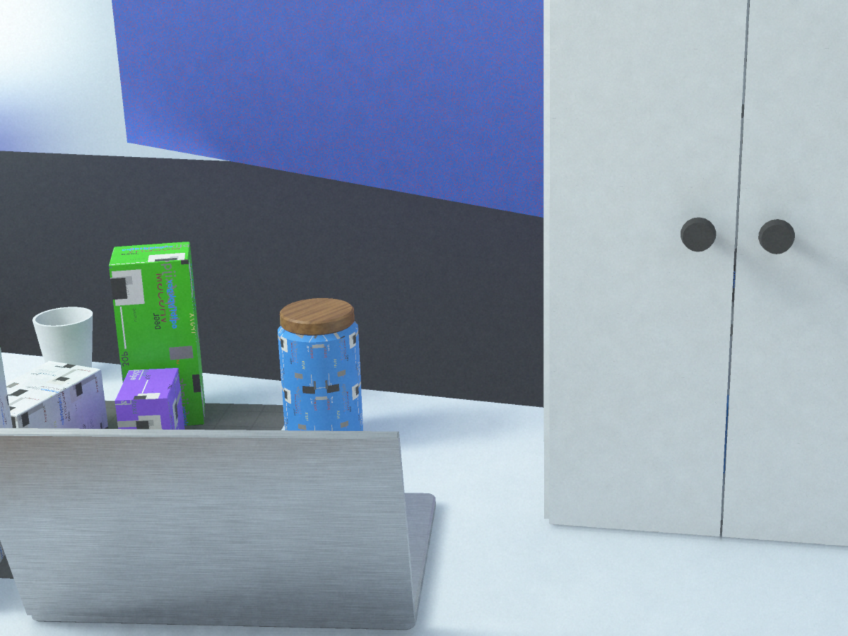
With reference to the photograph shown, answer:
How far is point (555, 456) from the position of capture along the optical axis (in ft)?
3.71

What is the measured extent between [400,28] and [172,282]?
412.5 cm

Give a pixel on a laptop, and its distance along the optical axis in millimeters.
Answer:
(213, 527), 953 millimeters

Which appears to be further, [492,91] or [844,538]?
[492,91]

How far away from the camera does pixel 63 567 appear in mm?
992

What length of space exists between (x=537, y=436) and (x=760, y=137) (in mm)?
449

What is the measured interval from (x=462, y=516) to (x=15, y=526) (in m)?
0.40

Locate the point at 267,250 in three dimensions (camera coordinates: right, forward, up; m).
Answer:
(-0.579, 4.757, 0.249)

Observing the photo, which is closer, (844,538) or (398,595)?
(398,595)

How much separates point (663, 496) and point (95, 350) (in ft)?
9.67

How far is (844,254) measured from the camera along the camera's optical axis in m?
1.02

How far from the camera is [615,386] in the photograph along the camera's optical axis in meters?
1.10

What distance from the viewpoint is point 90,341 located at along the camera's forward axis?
4.946 ft

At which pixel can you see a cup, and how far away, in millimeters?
(66, 335), 1478 millimeters

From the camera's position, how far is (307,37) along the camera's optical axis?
5655 millimetres

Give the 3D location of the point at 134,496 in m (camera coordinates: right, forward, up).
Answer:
(-0.211, 0.940, -0.130)

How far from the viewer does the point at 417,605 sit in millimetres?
1020

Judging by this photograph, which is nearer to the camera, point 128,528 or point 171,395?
point 128,528

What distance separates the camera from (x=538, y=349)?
3.71 metres
